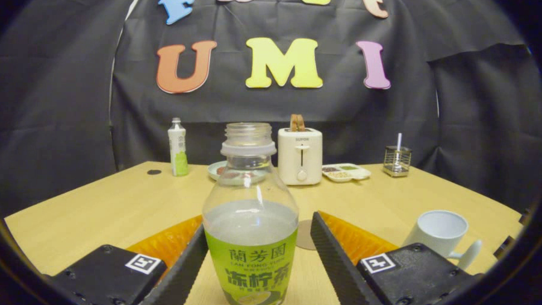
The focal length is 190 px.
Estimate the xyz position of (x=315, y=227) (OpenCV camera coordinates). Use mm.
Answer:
(36, 70, 144)

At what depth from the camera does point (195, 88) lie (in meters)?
0.777

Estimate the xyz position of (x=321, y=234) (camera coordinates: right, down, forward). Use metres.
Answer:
(0.037, 0.070, 0.127)

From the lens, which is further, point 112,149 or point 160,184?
point 112,149

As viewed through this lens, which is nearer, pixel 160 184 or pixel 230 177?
pixel 230 177

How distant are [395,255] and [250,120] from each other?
77.5 centimetres

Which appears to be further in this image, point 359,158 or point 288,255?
point 359,158

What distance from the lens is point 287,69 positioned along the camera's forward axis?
2.554ft

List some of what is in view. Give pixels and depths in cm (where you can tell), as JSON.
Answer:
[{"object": "plate", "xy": [215, 168], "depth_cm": 64.3}, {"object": "white cup", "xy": [439, 231]}, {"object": "round tan coaster", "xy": [304, 236], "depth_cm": 28.7}, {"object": "small white-and-green bottle", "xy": [177, 147], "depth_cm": 58.2}, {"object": "white toaster", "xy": [300, 157], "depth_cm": 51.7}, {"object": "wooden table", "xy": [114, 214], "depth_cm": 27.9}]

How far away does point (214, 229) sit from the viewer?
0.353 ft

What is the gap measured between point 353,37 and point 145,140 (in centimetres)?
120.2

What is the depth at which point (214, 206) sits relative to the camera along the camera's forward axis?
116 mm

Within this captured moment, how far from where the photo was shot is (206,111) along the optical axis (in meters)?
0.790

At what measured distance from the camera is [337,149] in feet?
2.697

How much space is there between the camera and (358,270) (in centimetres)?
7.2

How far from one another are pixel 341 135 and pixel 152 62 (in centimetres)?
101.1

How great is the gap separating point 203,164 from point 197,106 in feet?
0.973

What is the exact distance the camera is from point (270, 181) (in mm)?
124
